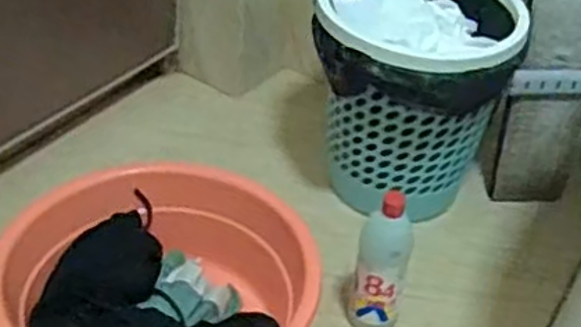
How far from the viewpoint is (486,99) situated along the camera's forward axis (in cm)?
103.0

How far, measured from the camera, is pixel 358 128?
1.064 meters

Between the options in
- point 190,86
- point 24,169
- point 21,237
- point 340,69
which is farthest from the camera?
point 190,86

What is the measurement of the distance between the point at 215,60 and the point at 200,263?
15.78 inches

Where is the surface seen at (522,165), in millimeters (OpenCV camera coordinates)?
(317, 3, 1142)

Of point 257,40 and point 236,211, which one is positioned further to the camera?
point 257,40

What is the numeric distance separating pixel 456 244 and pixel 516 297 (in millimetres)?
103

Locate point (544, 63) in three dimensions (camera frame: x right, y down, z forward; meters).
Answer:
(0.330, -0.131, 1.082)

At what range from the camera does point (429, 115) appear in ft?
3.281

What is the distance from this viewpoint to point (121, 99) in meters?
1.279

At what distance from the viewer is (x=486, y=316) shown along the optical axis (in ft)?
3.419

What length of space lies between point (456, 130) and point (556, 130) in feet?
0.578

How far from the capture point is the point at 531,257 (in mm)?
1089

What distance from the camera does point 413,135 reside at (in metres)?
1.027

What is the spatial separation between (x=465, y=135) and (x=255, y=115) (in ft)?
1.265

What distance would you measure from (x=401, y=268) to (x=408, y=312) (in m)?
0.094

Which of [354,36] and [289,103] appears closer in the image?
[354,36]

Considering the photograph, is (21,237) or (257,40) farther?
(257,40)

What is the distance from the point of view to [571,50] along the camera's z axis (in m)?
1.088

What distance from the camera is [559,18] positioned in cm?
106.2

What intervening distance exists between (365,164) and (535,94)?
24.5cm

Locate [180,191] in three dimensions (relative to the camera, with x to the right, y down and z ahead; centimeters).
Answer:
(-12.8, 3.3, 100.7)

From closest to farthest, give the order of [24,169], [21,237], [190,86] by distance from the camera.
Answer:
[21,237] < [24,169] < [190,86]
